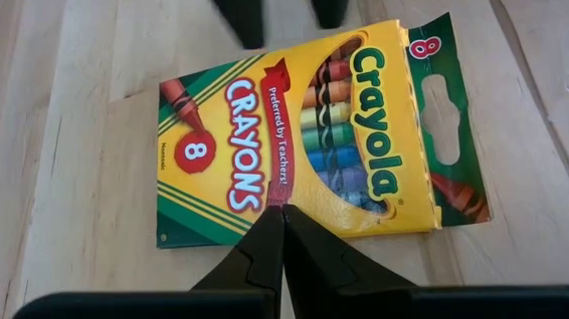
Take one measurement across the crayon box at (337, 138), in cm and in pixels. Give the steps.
True span ≈ 10.1 cm
Edges: (157, 170), (467, 115)
Apparent span = √((467 − 157)² + (170 − 115)²) = 315 px
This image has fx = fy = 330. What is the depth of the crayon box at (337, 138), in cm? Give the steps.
Depth = focal length × true span ÷ apparent span = 330 × 10.1 ÷ 315 = 10.6 cm
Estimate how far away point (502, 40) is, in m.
0.101
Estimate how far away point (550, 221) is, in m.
0.084
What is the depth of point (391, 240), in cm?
9.6
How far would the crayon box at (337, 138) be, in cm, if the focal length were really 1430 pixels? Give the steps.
Depth = focal length × true span ÷ apparent span = 1430 × 10.1 ÷ 315 = 45.9 cm
